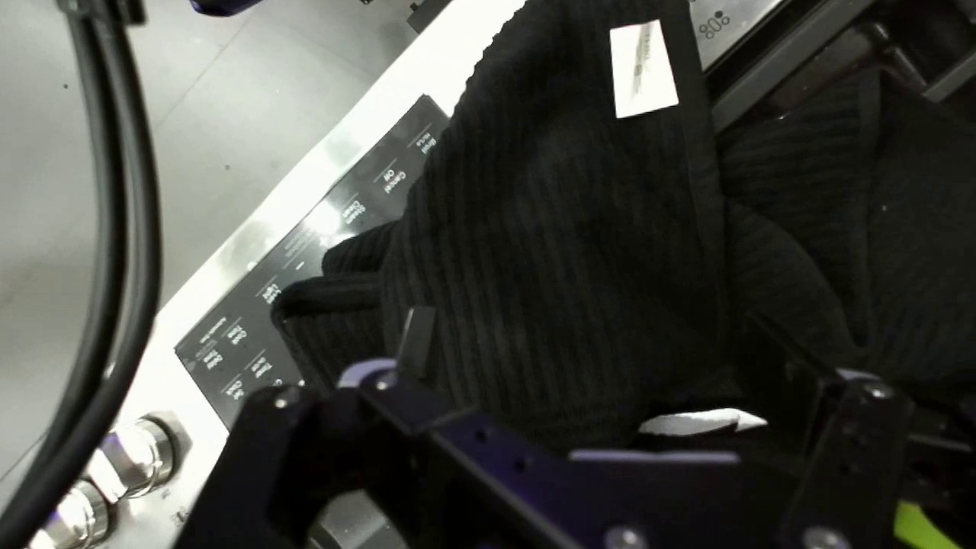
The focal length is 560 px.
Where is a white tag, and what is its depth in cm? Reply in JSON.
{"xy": [645, 92], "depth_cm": 25.7}
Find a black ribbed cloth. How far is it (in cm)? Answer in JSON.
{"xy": [595, 260], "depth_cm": 22.8}
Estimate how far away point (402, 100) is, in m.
0.339
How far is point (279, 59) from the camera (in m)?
1.203
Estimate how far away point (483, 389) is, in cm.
22.0
